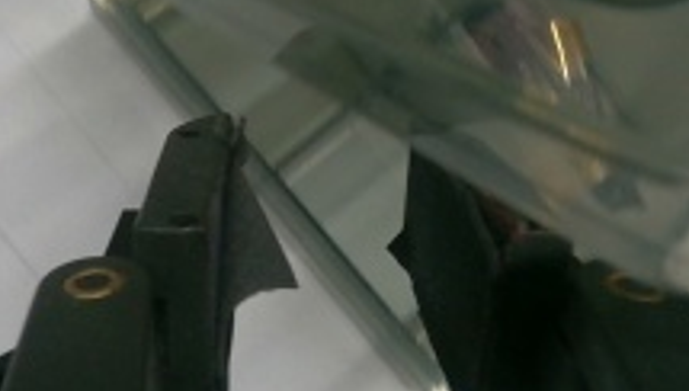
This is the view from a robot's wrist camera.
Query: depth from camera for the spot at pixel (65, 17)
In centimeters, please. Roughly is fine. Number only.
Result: 16
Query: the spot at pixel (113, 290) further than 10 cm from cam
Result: No
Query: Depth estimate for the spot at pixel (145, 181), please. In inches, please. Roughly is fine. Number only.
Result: 6
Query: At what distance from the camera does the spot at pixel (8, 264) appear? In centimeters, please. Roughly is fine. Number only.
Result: 15
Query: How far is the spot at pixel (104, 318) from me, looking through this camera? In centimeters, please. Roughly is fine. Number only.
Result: 6
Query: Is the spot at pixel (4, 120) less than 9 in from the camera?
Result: Yes
